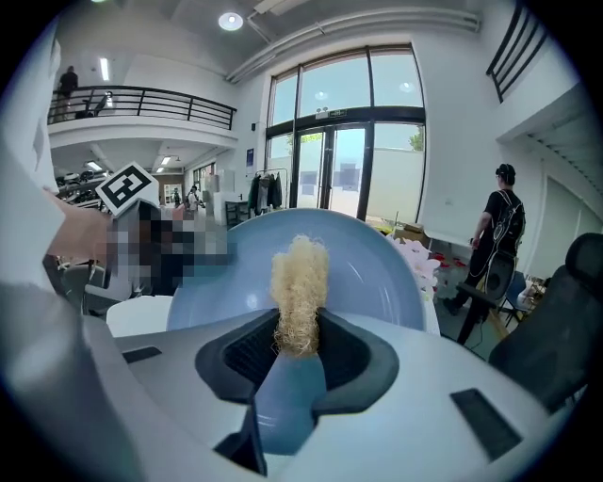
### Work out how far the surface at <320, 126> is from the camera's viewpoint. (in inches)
97.8 inches from the camera.

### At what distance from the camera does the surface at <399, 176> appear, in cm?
About 199.7 centimeters.

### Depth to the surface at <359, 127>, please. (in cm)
It's roughly 213.3 centimeters from the lens.

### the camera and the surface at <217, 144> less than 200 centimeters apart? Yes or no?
No

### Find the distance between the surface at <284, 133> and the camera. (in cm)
The depth is 292.1 centimeters.

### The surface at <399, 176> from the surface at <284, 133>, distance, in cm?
About 267.1 centimeters.

